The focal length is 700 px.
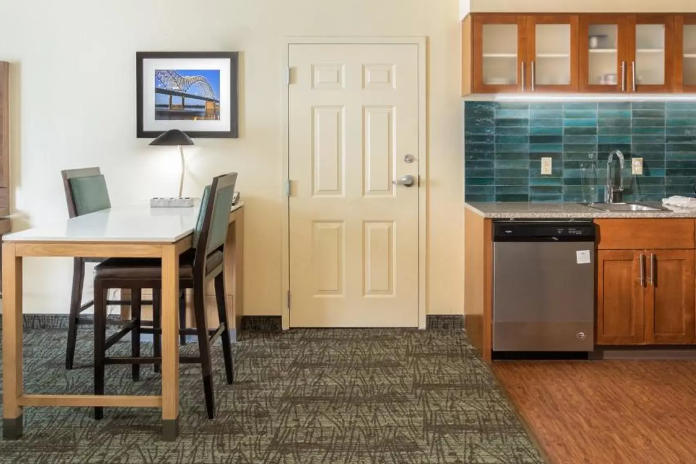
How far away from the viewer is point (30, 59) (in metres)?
4.75

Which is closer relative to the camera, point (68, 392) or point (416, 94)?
point (68, 392)

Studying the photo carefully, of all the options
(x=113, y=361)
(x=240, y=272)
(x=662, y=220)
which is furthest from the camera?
(x=240, y=272)

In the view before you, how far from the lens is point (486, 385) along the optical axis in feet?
11.9

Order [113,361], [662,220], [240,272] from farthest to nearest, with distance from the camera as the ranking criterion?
1. [240,272]
2. [662,220]
3. [113,361]

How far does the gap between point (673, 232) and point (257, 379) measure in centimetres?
247

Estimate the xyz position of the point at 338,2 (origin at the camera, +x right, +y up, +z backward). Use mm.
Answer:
(-60, 1526, -4611)

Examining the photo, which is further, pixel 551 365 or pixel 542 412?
pixel 551 365

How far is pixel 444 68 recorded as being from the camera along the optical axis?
4.60 m

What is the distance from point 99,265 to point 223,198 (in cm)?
67

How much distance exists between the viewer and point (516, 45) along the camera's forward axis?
421cm

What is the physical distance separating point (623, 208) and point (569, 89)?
0.79 meters

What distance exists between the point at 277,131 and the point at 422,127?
0.97 m

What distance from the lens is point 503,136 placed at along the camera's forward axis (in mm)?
4565

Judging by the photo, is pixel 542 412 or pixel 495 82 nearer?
pixel 542 412

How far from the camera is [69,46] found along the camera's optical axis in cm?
473

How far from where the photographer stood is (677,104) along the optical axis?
447cm

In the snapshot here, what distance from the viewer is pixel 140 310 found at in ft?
13.0

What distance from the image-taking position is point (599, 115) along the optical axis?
4.50 meters

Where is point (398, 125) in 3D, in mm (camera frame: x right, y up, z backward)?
(339, 714, -4646)

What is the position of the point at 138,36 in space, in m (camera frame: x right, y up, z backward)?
(-1.39, 1.31, -4.70)

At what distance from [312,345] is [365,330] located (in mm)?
459

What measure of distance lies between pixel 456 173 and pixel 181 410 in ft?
7.70
